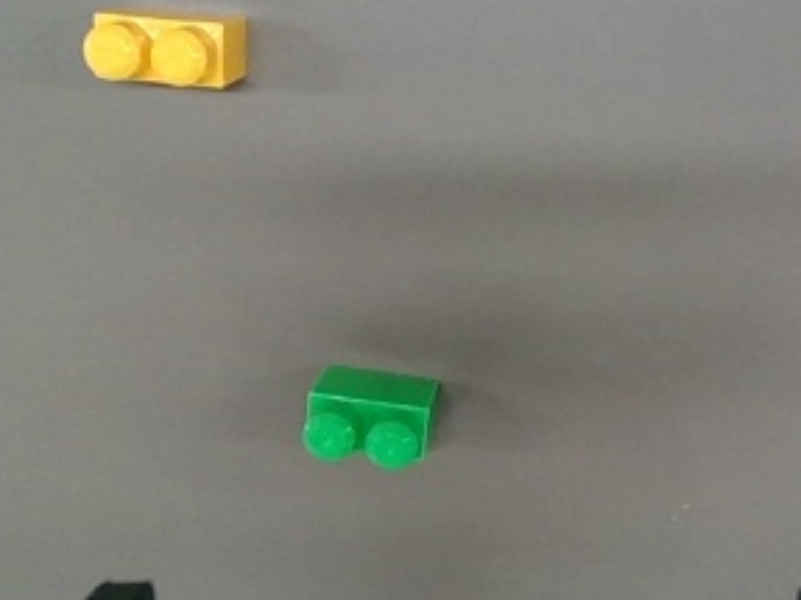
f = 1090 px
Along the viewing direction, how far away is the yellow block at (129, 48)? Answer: 49.9 cm
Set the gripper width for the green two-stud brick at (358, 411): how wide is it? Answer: 6.2 cm
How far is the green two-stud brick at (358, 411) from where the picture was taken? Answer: 54.3 cm
